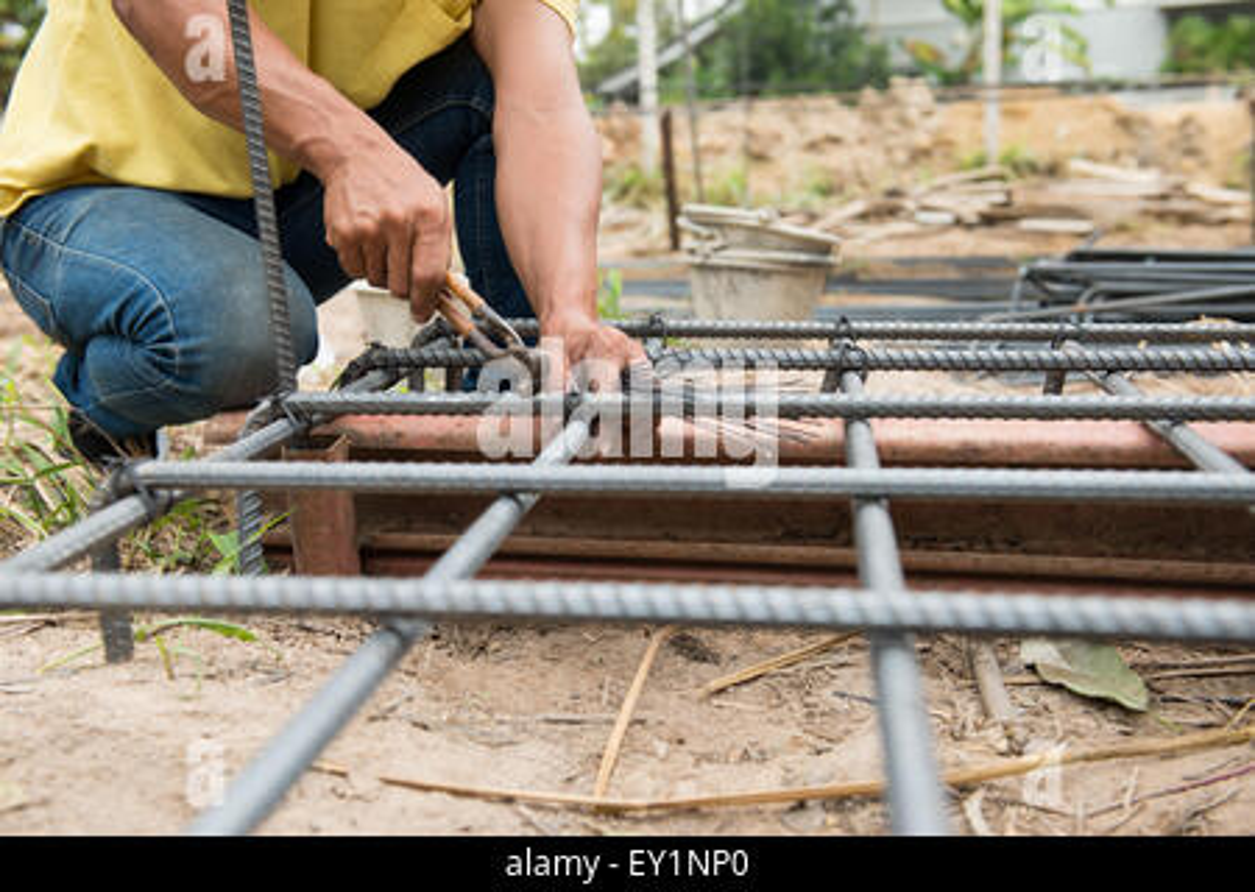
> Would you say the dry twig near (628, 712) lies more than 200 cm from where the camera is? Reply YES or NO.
NO
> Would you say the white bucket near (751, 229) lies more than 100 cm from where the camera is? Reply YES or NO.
YES
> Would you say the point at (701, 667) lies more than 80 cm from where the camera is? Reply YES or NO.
YES
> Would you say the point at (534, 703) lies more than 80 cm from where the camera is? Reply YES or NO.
YES
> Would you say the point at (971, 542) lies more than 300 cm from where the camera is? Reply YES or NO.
NO
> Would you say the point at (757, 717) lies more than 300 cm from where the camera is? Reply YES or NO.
NO
